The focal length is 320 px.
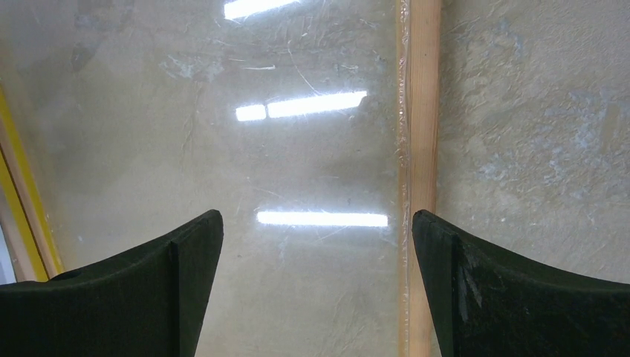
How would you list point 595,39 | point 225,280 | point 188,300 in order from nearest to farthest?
point 188,300 → point 595,39 → point 225,280

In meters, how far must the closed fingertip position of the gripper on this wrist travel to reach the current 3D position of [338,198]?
0.049

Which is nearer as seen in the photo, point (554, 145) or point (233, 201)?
point (554, 145)

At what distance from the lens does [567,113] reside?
0.497 feet

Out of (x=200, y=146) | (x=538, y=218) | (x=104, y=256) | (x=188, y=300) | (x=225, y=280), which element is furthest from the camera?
(x=104, y=256)

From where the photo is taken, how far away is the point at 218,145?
0.208 metres

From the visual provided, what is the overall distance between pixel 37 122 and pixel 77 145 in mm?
38

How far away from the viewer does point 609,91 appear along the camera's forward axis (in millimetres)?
145

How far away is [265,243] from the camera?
22.1 cm

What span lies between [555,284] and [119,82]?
251mm

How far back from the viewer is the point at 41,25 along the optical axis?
0.710 ft

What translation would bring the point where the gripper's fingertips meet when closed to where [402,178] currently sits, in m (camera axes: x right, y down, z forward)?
(0.047, -0.018, 0.033)

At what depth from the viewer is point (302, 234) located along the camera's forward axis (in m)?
0.211

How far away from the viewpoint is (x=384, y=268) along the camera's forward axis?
203 millimetres

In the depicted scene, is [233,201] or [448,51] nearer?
[448,51]

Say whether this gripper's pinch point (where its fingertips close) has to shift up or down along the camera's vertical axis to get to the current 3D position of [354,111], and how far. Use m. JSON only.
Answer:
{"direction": "up", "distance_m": 0.055}

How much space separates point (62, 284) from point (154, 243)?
37 millimetres

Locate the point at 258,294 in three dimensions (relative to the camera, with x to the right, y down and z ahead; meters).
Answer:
(-0.046, 0.081, 0.237)

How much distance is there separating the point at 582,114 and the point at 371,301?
155 millimetres

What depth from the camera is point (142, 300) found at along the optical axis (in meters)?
0.082

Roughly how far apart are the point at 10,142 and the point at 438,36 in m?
0.326

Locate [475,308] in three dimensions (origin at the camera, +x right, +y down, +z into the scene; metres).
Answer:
(0.044, 0.035, 0.090)

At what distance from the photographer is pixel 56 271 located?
290 mm

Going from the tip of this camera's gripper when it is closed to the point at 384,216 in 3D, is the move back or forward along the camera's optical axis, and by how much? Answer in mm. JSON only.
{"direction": "forward", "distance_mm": 43}

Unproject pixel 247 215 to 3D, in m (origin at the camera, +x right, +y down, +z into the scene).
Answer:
(-0.049, 0.021, 0.218)

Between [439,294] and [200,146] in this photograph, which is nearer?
[439,294]

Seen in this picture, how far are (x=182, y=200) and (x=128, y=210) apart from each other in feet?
0.172
